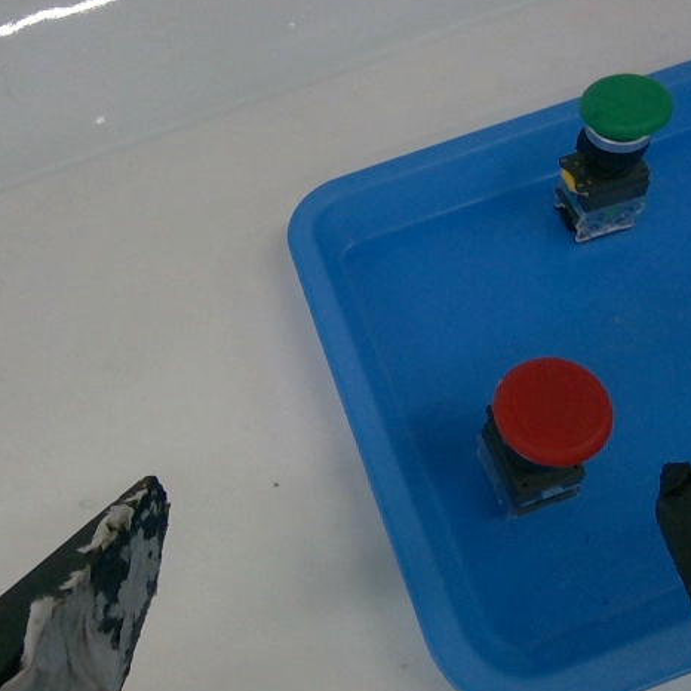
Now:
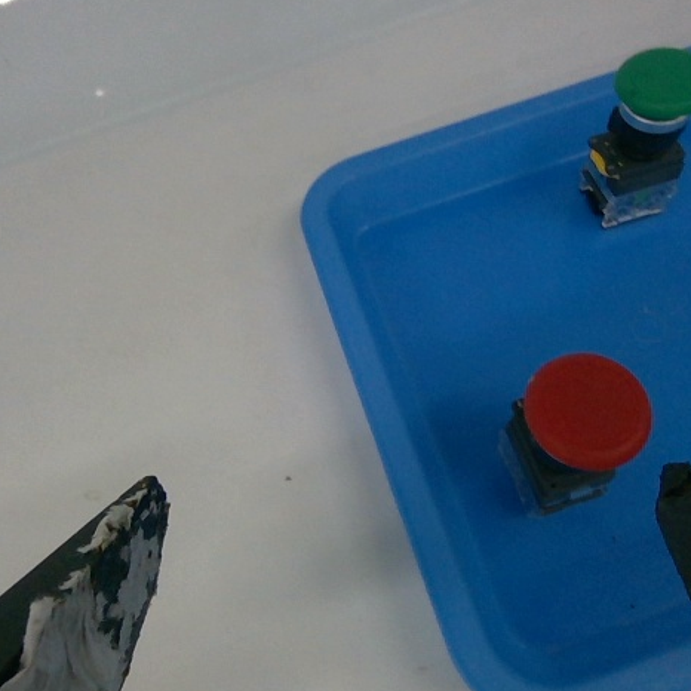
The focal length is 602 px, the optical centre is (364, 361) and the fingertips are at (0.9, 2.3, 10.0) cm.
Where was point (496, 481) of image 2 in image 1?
[475, 485]
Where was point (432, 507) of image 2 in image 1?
[412, 509]
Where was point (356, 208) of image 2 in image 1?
[341, 226]
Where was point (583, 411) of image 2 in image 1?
[550, 410]
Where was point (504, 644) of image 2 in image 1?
[482, 640]
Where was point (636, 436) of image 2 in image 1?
[598, 433]
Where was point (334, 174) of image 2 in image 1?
[320, 194]
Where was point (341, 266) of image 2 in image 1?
[326, 281]
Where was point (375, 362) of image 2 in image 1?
[359, 372]
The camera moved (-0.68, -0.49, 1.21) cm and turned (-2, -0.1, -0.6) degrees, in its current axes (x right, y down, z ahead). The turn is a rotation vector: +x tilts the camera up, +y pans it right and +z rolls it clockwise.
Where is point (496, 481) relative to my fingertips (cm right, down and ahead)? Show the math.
Same point in image 1: (475, 485)
Lens distortion: small
Corrected for the turn = (475, 485) rotated by (2, 0.1, 0.6) degrees = (474, 464)
Parallax in x = 474 - 496 = -22 px
Pixels from centre = 474 - 364 = 110 px
Depth = (focal length · move right - pixels from centre · move ahead) / parallax = (602 · (-0.68) - 110 · 1.21) / (-22) = (-409.36 - 133.1) / (-22) = -542.46 / (-22) = 24.7 cm
Right of the camera = (x - centre x) · depth / focal length = (496 - 364) · 24.7 / 602 = 5.4 cm
Down from the camera = (y - centre y) · depth / focal length = (481 - 361) · 24.7 / 602 = 4.9 cm
Offset = (right, down, depth) - fingertips = (5.4, 4.9, 24.7) - (0.9, 2.3, 10.0) = (4.5, 2.6, 14.7) cm
Would closing now pinch that exact spot? no
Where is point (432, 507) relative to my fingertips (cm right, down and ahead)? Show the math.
Same point in image 1: (412, 509)
Lens distortion: small
Corrected for the turn = (412, 509) rotated by (2, 0.1, 0.6) degrees = (411, 487)
Parallax in x = 411 - 432 = -21 px
Pixels from centre = 411 - 364 = 47 px
Depth = (focal length · move right - pixels from centre · move ahead) / parallax = (602 · (-0.68) - 47 · 1.21) / (-21) = (-409.36 - 56.87) / (-21) = -466.23 / (-21) = 22.2 cm
Right of the camera = (x - centre x) · depth / focal length = (432 - 364) · 22.2 / 602 = 2.5 cm
Down from the camera = (y - centre y) · depth / focal length = (507 - 361) · 22.2 / 602 = 5.4 cm
Offset = (right, down, depth) - fingertips = (2.5, 5.4, 22.2) - (0.9, 2.3, 10.0) = (1.6, 3.1, 12.2) cm
Would closing now pinch that exact spot? no
